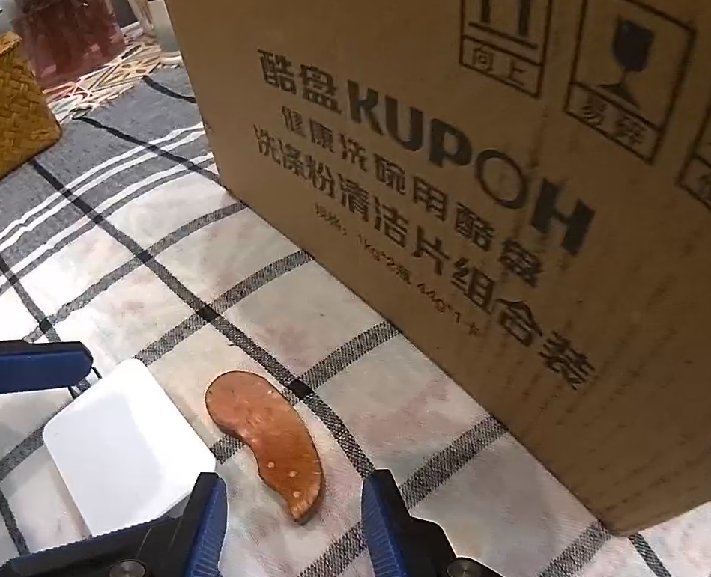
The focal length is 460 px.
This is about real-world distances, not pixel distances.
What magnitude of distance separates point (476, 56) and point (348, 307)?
0.117 metres

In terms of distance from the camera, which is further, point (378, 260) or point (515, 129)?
point (378, 260)

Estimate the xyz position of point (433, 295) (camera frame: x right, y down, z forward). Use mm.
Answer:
(23, 2, 135)

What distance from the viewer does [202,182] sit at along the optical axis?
0.235 meters

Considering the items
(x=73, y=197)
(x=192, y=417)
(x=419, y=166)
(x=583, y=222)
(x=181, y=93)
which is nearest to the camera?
(x=583, y=222)

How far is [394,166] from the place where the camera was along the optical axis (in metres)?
0.113

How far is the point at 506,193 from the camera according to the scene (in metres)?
0.090

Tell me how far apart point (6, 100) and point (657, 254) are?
1.217ft

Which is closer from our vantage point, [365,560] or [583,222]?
[583,222]

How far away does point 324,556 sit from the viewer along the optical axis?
0.118 m

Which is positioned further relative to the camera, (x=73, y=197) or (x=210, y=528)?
(x=73, y=197)

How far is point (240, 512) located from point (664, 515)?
126 mm

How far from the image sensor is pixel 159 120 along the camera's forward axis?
0.290 metres

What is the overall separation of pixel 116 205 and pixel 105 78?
0.255 m

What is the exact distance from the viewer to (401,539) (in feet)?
0.268

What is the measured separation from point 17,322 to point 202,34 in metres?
0.157

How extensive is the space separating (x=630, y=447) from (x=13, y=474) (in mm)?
205

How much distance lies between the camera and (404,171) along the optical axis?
0.366 feet

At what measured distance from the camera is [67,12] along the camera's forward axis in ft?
1.165

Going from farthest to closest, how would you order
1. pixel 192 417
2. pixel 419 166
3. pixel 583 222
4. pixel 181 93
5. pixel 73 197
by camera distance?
pixel 181 93, pixel 73 197, pixel 192 417, pixel 419 166, pixel 583 222

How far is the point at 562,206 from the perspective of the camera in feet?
0.261

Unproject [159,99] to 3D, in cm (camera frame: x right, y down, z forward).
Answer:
(-14.4, -15.4, 31.6)

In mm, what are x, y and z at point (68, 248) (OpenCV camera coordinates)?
(-149, -26, 210)
